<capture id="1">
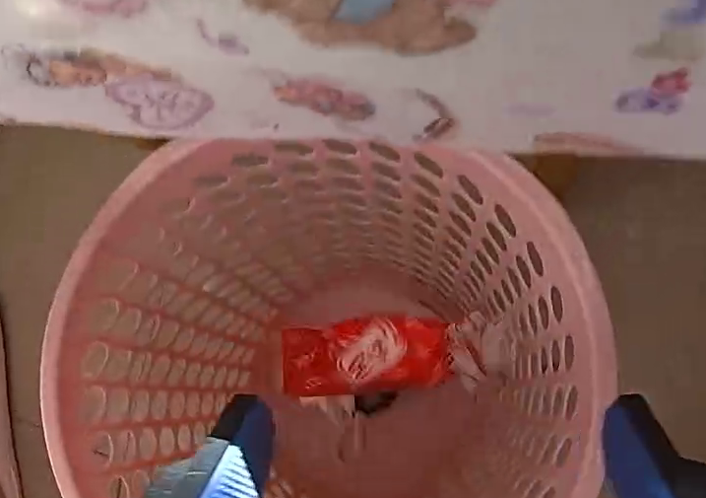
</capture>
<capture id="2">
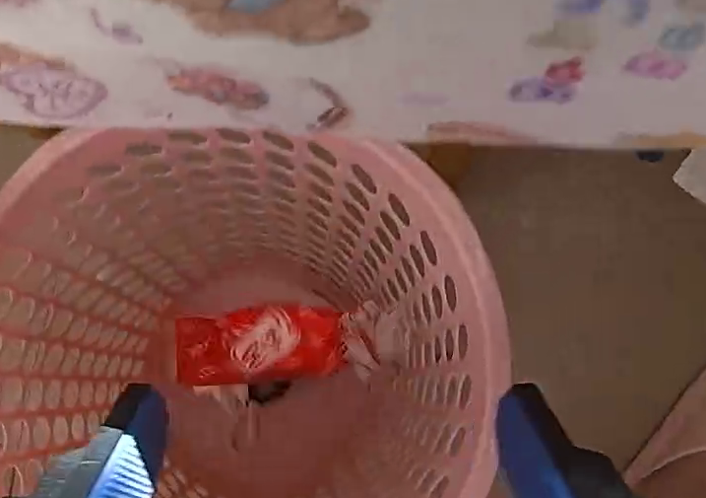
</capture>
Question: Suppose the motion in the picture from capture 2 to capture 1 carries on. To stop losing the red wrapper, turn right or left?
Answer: Right.

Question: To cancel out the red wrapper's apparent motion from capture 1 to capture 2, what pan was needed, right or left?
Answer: Left.

